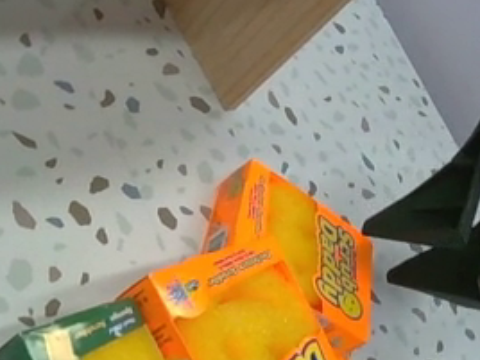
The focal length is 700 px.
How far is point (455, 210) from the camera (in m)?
0.49
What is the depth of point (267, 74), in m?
0.58
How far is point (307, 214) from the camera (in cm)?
54.2
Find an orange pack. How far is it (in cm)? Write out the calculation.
Location: (260, 205)
Edges: (218, 191), (369, 306)
Size in the image = √((369 - 218)² + (306 - 191)²) = 190 px
Real size ≈ 14.8 cm
Depth = focal length × real size / size in the image = 700 × 14.8 / 190 = 54.5 cm
